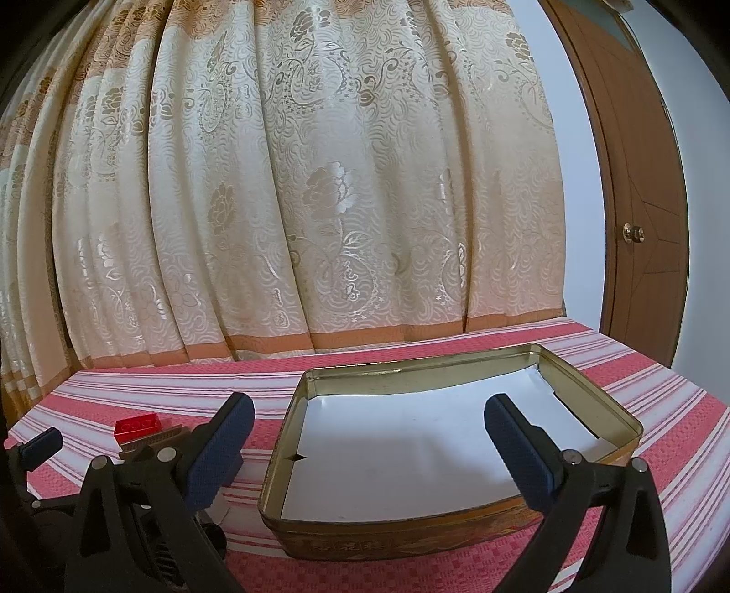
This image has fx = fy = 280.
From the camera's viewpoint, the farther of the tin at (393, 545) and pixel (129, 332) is pixel (129, 332).
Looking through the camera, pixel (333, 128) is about 35.3 cm away.
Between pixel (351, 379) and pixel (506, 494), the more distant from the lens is pixel (351, 379).
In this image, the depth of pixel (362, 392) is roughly 31.4 cm.
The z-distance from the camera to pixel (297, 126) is 36.2 cm.
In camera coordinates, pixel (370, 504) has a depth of 17.4 cm.
